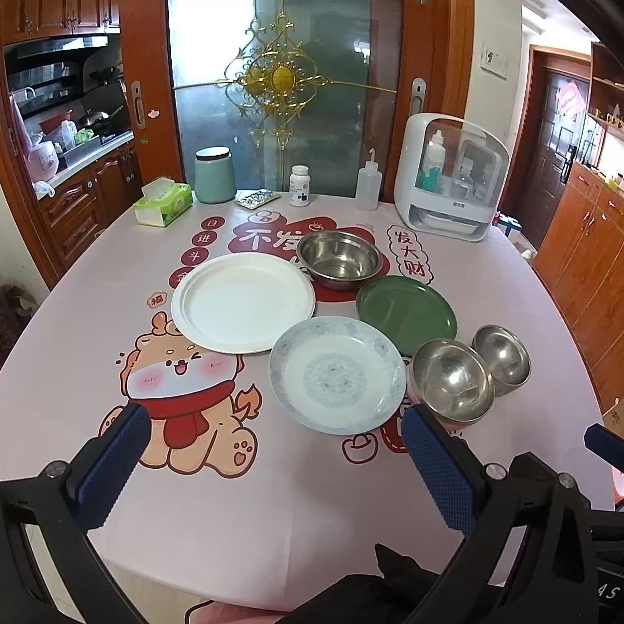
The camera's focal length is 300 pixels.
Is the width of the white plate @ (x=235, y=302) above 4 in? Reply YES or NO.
YES.

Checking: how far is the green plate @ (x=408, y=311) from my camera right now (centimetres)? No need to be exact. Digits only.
46

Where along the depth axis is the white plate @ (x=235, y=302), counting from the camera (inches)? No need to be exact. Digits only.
19

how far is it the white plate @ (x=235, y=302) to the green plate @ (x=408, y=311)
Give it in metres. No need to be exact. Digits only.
0.29

